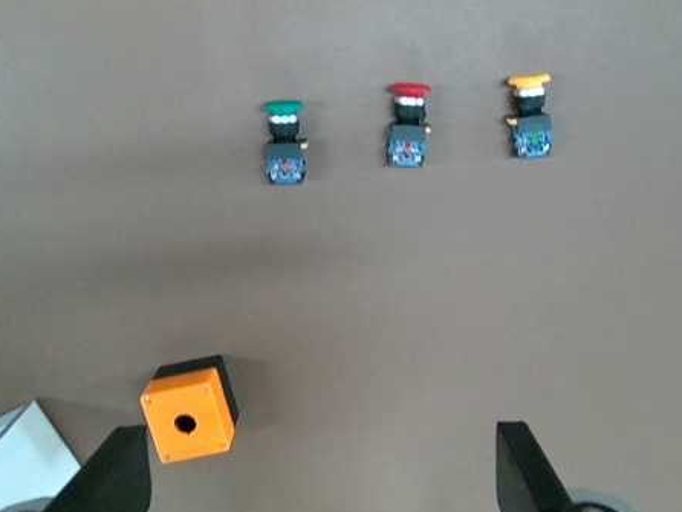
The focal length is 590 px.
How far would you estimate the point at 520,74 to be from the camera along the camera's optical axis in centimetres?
55.9

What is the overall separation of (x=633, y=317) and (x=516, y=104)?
10.68 inches

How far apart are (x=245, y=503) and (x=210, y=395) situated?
188 millimetres

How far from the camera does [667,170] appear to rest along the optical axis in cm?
58.6

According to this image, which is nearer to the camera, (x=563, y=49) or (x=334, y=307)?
(x=563, y=49)

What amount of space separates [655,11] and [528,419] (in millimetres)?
448

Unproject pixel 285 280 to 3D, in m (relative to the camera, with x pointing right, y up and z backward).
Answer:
(-0.058, -0.025, -0.622)

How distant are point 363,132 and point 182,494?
1.510ft

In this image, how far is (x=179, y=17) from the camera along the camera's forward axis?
21.47 inches

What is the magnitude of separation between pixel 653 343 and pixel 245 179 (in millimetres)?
475

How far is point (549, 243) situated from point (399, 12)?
0.279 meters

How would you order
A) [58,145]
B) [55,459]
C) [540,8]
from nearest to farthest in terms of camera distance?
1. [540,8]
2. [58,145]
3. [55,459]

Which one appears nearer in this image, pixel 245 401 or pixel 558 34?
pixel 558 34

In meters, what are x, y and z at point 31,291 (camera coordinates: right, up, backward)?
(-0.321, -0.036, -0.626)

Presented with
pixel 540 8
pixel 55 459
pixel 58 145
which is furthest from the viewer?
pixel 55 459

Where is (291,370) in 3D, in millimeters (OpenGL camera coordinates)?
(-53, -124, -653)

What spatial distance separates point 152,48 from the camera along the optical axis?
55.4cm

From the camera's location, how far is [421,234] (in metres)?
0.607

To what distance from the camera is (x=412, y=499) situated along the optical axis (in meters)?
0.702

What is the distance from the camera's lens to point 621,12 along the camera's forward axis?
541mm

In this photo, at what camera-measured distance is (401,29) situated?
0.548 meters

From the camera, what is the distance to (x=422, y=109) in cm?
54.5

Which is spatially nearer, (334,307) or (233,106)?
(233,106)
